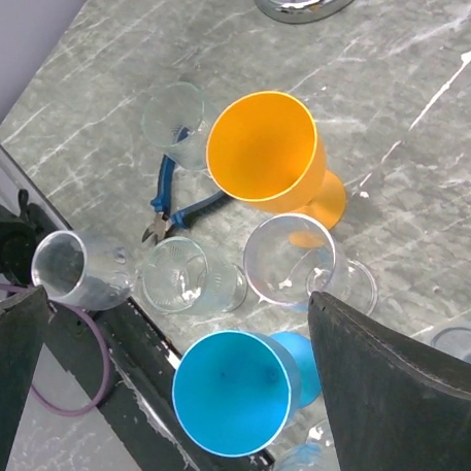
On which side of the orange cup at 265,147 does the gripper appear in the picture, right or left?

left

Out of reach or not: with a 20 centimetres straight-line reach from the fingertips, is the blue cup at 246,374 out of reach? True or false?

true

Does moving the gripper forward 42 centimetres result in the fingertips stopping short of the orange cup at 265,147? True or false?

false

